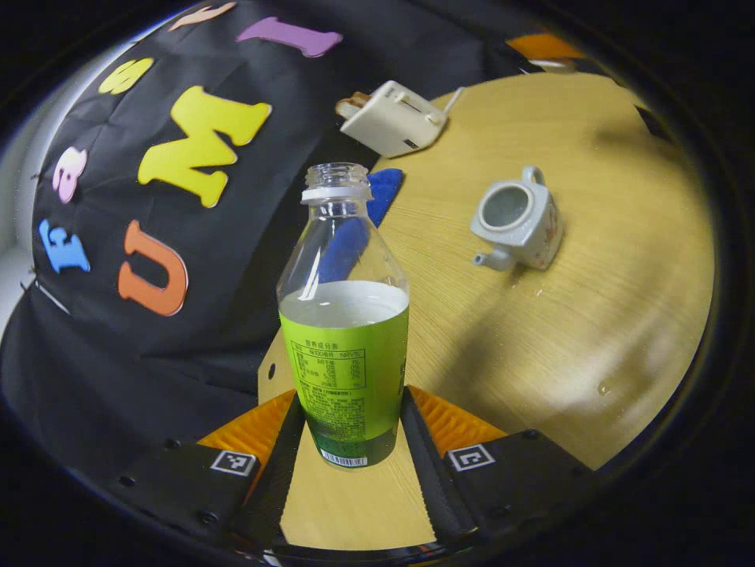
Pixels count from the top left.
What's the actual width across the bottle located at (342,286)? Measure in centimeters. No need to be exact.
5 cm
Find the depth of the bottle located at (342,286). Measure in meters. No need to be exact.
0.09 m
